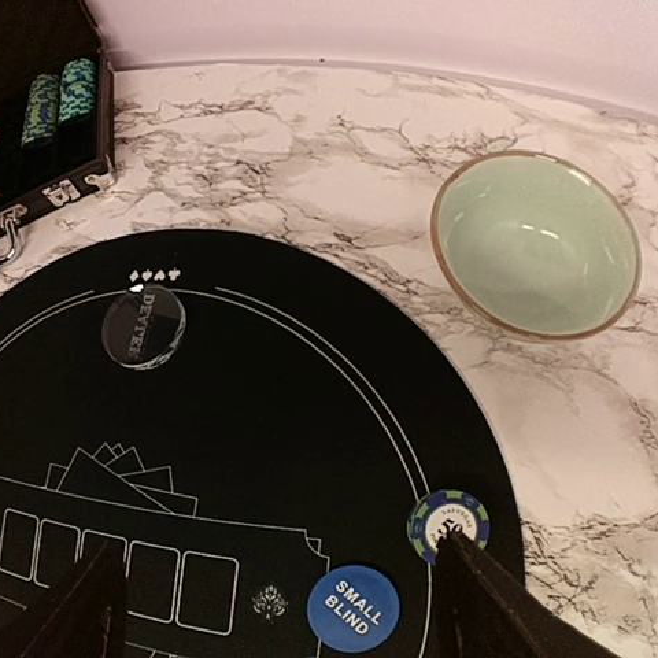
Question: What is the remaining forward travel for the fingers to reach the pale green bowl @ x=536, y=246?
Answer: 7.3in forward.

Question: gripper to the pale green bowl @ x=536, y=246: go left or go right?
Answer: I'm going with right.

